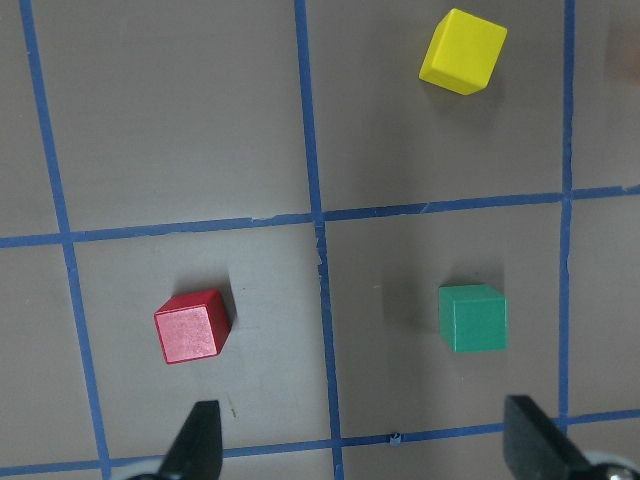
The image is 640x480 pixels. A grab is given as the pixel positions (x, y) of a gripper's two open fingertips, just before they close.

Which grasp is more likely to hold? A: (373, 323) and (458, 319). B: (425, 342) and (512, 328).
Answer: B

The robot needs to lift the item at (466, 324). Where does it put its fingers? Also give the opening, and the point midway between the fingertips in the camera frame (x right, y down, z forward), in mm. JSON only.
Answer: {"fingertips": [[425, 318], [511, 312]], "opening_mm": 82, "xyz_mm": [140, 70, 443]}

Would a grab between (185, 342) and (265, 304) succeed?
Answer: No

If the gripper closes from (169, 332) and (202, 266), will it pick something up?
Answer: No

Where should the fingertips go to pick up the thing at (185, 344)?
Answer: [[153, 342], [233, 303]]

